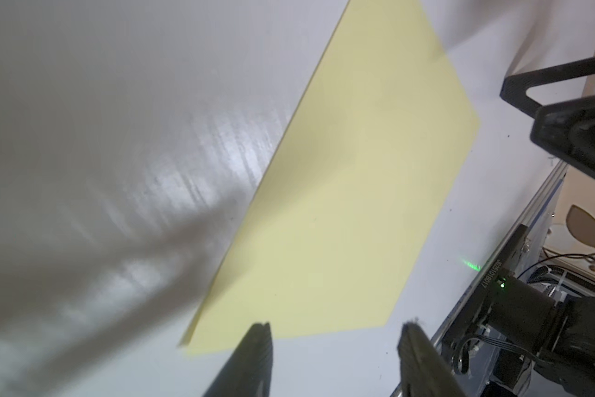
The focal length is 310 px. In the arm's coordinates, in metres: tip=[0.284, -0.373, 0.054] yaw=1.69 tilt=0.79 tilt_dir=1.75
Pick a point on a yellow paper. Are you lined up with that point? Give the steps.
Yellow paper: at (376, 143)
Going straight down, the gripper lands at: (269, 275)
Error right in the picture: about 0.057 m
Error up in the picture: about 0.036 m
Picture right, in the arm's axes = (cos(yaw), sin(yaw)) = (cos(1.69), sin(1.69)) = (-0.119, 0.993)
Picture up, in the arm's axes = (-sin(yaw), cos(yaw)) = (-0.993, -0.119)
Move = error right * picture right + error up * picture up = 0.057 * (-0.119, 0.993) + 0.036 * (-0.993, -0.119) = (-0.043, 0.052) m
Goal = tip + move = (0.284, -0.373) + (-0.043, 0.052) = (0.241, -0.321) m
Distance to move = sqrt((-0.043)^2 + 0.052^2) = 0.067 m
Lined up (within 0.02 m)? 0.067 >= 0.02, so no
